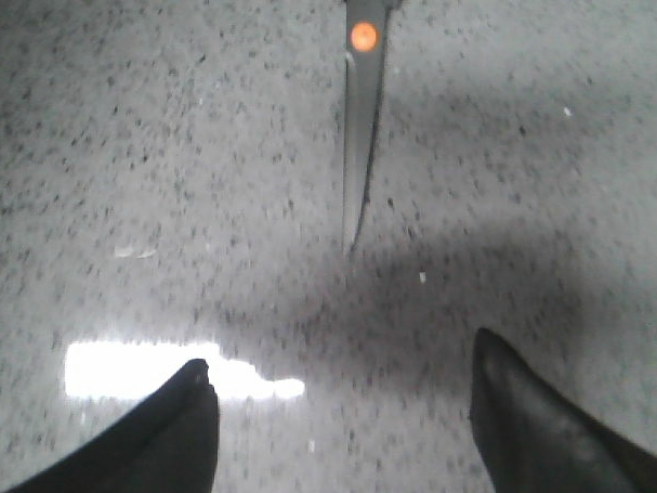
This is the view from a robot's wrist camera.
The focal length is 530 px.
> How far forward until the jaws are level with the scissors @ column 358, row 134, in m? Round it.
about 0.11 m
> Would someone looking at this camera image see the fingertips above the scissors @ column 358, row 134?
no
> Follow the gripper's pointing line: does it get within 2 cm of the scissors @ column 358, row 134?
no
